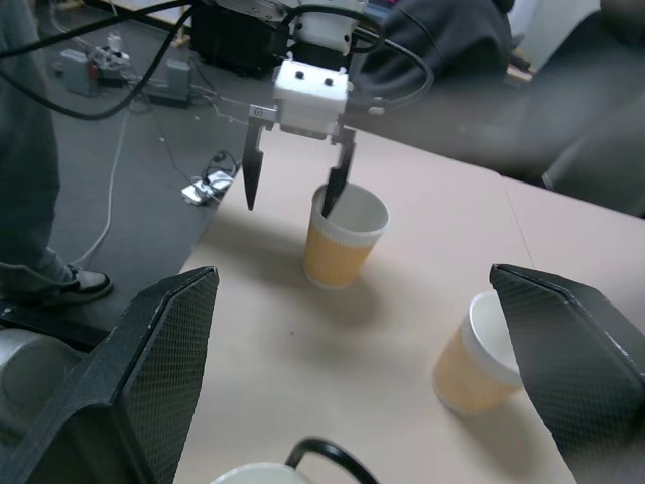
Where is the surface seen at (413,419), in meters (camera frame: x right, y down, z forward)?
(0.076, 0.141, 0.312)

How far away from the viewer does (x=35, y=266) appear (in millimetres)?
862

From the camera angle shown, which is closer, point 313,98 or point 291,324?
point 313,98

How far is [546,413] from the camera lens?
79mm

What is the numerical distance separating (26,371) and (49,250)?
70.2 cm

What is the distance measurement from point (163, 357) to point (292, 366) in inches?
10.36

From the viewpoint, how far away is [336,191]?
0.345m

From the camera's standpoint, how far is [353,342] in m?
0.352

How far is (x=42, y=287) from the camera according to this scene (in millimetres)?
914

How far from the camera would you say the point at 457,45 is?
2.797 feet

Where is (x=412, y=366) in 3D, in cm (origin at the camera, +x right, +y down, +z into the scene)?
(8.4, 11.0, 35.0)

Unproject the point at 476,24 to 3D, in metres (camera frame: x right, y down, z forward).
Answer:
(0.341, -0.465, 0.843)

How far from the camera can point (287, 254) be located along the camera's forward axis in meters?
0.409

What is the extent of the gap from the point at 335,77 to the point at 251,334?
21.3 cm

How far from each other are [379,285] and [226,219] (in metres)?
0.175

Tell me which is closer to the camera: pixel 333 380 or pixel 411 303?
pixel 333 380

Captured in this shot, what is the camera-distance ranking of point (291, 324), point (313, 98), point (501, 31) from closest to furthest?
point (313, 98), point (291, 324), point (501, 31)

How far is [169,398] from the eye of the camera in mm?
70

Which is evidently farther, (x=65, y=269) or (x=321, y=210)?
(x=65, y=269)

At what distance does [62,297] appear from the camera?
100.4cm

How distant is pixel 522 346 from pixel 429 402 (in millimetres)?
268

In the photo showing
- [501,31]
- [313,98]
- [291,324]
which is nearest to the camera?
[313,98]

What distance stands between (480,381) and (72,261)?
3.899 feet
